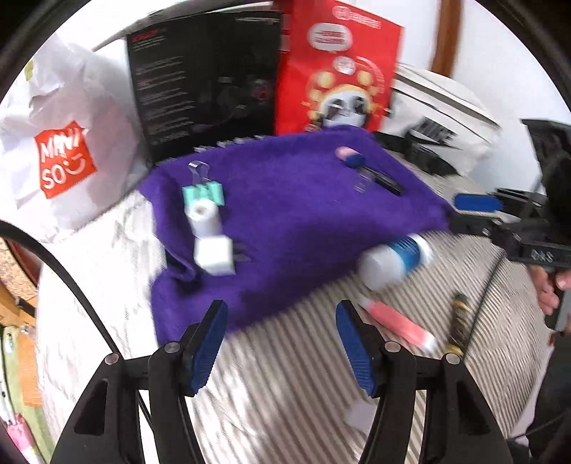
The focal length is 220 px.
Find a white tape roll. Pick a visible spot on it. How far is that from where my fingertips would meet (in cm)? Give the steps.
Where the fingertips would meet: pixel (280, 304), depth ~ 13.1 cm
White tape roll: pixel (203, 215), depth ~ 19.9 cm
Ahead = object depth - fingertip depth = 19.9 - 13.1 = 6.8 cm
Right of the fingertips ~ -7.4 cm
Down from the fingertips ~ -6.6 cm
Straight-line distance = sqrt(ahead**2 + right**2 + down**2) = sqrt(6.8**2 + (-7.4)**2 + (-6.6)**2) = 12.0 cm
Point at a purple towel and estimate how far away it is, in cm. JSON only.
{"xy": [298, 216], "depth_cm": 24.2}
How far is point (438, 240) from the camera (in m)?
0.240
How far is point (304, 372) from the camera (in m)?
0.153
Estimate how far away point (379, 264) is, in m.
0.176
